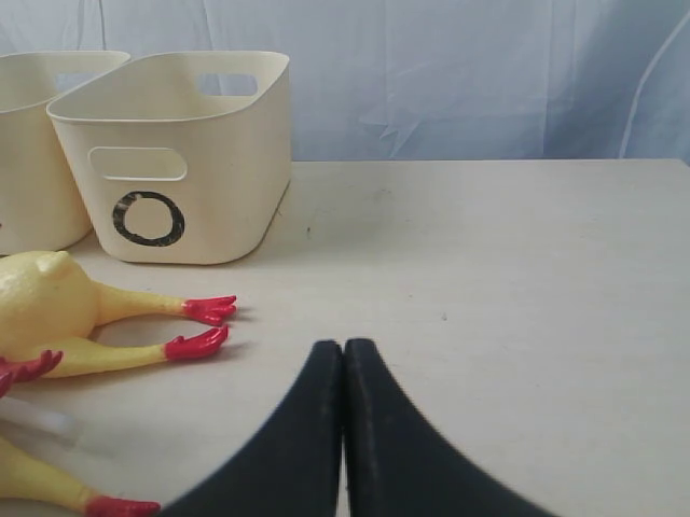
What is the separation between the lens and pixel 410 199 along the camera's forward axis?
59.6 centimetres

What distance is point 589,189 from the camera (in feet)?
1.984

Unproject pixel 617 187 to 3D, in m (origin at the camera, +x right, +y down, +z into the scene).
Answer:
(0.308, -0.054, 0.602)

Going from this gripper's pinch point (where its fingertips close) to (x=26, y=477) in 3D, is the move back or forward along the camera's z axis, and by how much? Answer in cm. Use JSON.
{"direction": "forward", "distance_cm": 16.5}

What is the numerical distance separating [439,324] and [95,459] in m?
0.250

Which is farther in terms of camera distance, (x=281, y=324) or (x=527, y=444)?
(x=281, y=324)

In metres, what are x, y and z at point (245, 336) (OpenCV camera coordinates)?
(-0.075, 0.077, 0.408)

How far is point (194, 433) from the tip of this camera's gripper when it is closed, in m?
0.249

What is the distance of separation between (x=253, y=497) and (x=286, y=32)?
0.741 metres

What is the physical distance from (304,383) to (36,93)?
2.315 ft

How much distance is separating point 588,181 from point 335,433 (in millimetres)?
614

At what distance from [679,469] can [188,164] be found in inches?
15.22

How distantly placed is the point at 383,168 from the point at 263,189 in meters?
0.207

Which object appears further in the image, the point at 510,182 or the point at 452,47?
the point at 452,47

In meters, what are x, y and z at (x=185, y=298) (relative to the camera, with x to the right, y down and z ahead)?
(-0.127, 0.051, 0.430)

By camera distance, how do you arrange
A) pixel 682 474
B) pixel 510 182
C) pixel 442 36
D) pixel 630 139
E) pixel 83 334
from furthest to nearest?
pixel 630 139, pixel 442 36, pixel 510 182, pixel 83 334, pixel 682 474

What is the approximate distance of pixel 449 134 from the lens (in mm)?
772

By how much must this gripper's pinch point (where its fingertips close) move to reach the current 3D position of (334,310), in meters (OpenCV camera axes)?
(-0.006, 0.029, 0.311)

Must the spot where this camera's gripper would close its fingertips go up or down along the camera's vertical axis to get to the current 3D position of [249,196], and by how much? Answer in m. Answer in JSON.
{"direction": "up", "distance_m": 0.067}

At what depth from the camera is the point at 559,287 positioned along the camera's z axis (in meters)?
0.450

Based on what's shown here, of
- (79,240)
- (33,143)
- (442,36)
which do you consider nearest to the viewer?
(33,143)

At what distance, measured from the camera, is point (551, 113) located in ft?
2.439

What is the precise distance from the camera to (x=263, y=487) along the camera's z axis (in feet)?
0.212

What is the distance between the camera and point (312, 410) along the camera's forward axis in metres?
0.086

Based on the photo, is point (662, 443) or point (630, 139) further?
point (630, 139)

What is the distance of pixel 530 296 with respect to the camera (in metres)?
0.440

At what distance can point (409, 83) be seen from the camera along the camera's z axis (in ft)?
2.432
